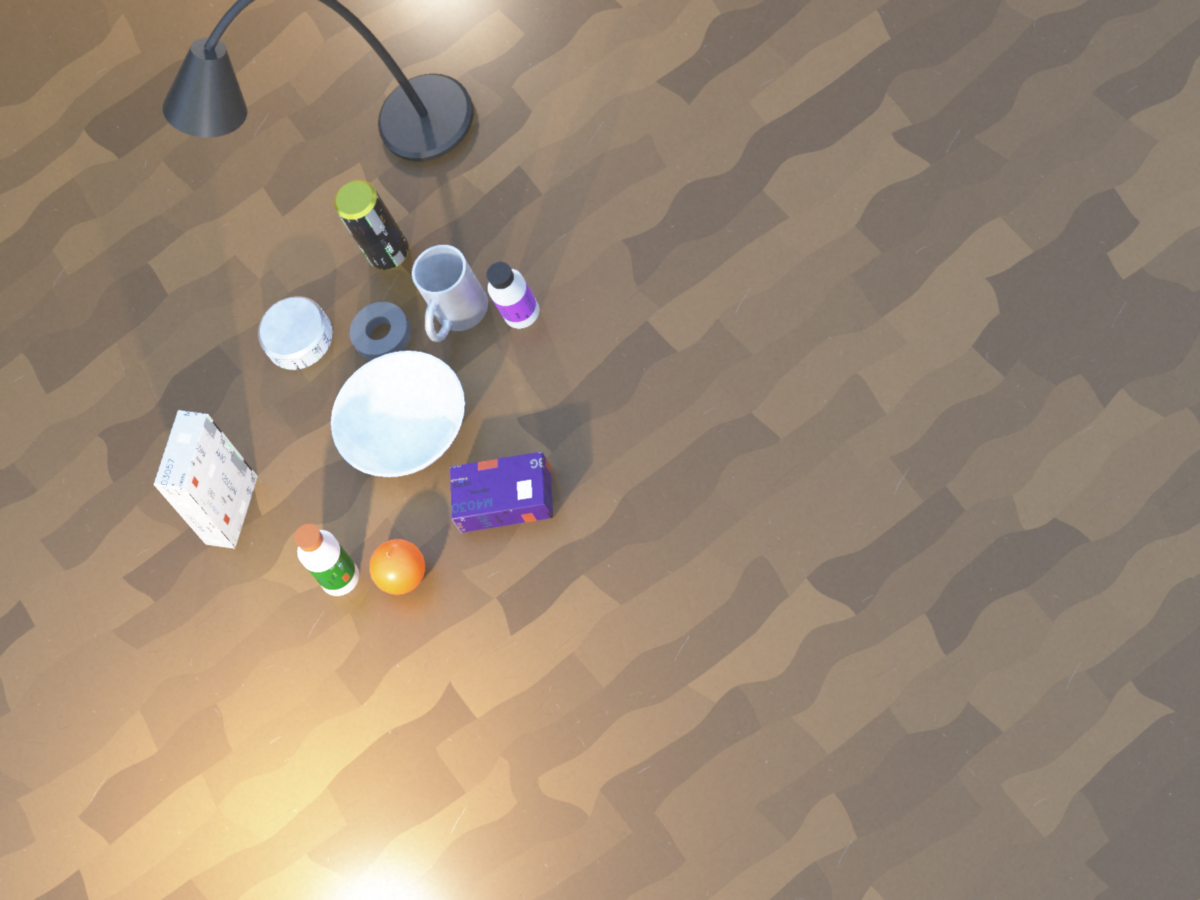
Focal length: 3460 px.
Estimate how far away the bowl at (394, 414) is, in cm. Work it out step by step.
Actual size ≈ 15.4 cm
Opposite edges: (332, 414), (462, 414)
Size in pixels = 462 − 332 = 130 px
Distance = focal length × actual size / size in pixels = 3460 × 15.4 / 130 = 409.9 cm
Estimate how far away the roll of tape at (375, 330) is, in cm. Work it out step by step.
Actual size ≈ 7.3 cm
Opposite edges: (350, 338), (408, 321)
Size in pixels = √((408 − 350)² + (338 − 321)²) = 60 px
Distance = focal length × actual size / size in pixels = 3460 × 7.3 / 60 = 421.0 cm
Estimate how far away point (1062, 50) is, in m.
4.07
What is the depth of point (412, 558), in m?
3.94
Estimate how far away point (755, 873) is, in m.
3.72
